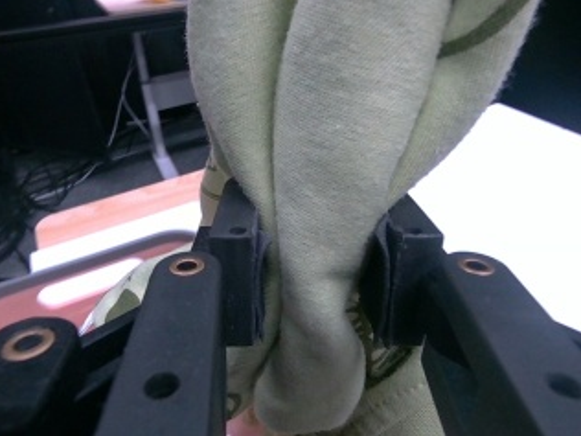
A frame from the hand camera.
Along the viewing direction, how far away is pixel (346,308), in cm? 9.3 centimetres
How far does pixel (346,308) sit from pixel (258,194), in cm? 3.3 centimetres
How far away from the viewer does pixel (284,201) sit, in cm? 8.4 centimetres
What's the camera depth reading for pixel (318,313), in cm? 8.8 centimetres
